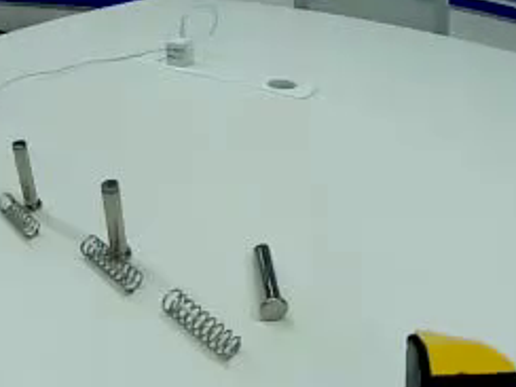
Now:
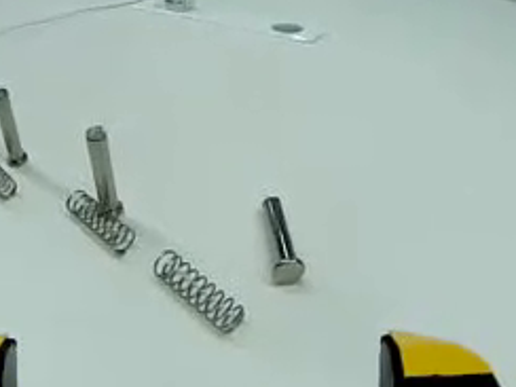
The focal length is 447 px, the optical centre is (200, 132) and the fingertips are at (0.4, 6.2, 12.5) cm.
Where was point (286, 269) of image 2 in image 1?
[271, 307]
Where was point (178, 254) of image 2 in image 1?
[183, 293]
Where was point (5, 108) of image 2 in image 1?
[23, 159]
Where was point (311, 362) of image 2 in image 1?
out of view
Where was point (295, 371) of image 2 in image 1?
out of view
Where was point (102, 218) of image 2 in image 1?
[113, 261]
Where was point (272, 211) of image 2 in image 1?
[261, 256]
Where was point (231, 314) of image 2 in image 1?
[230, 343]
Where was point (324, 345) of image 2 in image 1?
[312, 375]
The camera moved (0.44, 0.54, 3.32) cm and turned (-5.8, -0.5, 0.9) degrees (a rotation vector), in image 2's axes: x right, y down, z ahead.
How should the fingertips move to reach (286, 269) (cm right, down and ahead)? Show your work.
Match in image 1: (271, 307)
Lens distortion: too large to triangulate
Depth ≈ 20.9 cm
Right of the camera ≈ 4.2 cm
Down from the camera ≈ 6.7 cm
From the fingertips = (right, down, depth) - fingertips = (4.2, 6.7, 20.9) - (0.4, 6.2, 12.5) = (3.8, 0.5, 8.4) cm
Would the fingertips close on that exact spot? no
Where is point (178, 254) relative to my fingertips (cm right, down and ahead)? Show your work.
Match in image 1: (183, 293)
Lens distortion: too large to triangulate
Depth ≈ 23.4 cm
Right of the camera ≈ -1.2 cm
Down from the camera ≈ 6.6 cm
From the fingertips = (right, down, depth) - fingertips = (-1.2, 6.6, 23.4) - (0.4, 6.2, 12.5) = (-1.6, 0.4, 10.9) cm
Would the fingertips close on that exact spot? no
